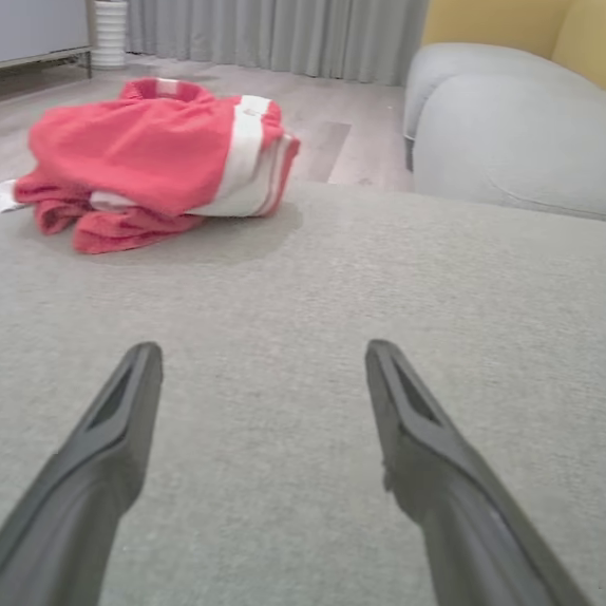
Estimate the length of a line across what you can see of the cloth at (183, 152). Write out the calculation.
True size ~ 19.5 cm
Opposite edges: (14, 194), (282, 128)
Size in the image = sqrt((282 - 14)**2 + (194 - 128)**2) = 276 px
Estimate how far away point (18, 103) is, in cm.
224.1
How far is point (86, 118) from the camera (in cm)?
34.5
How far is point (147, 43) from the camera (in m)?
3.77
